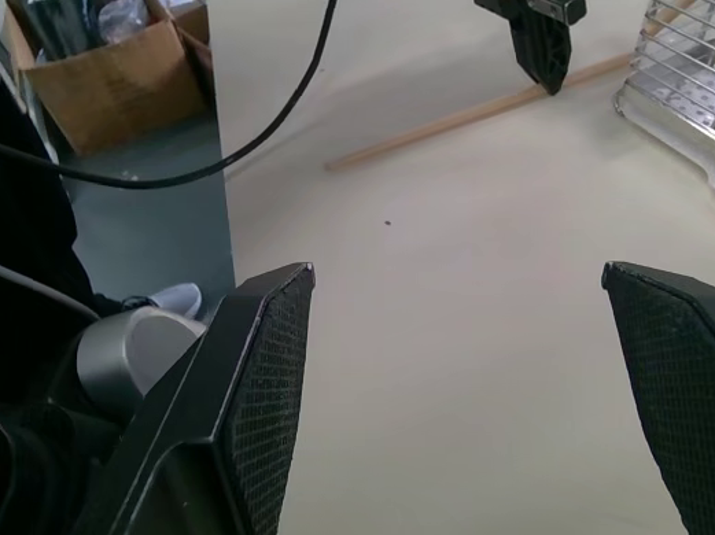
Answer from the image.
Does the camera see the spot at pixel (247,313) at a greater distance than the spot at pixel (350,158)? Reply YES or NO.

NO

Does the camera see the spot at pixel (98,431) at a greater distance than the spot at pixel (24,497)? Reply YES or NO.

YES

Does the camera see the spot at pixel (181,372) at a greater distance than the spot at pixel (413,194)? Reply YES or NO.

NO

From the camera's point of view, is the spot at pixel (144,419) more than 12 centimetres away? Reply YES or NO.

NO

For the log: distance between the spot at pixel (413,194) and the spot at pixel (24,497) (centimeters)? No need to be exact.

26 centimetres

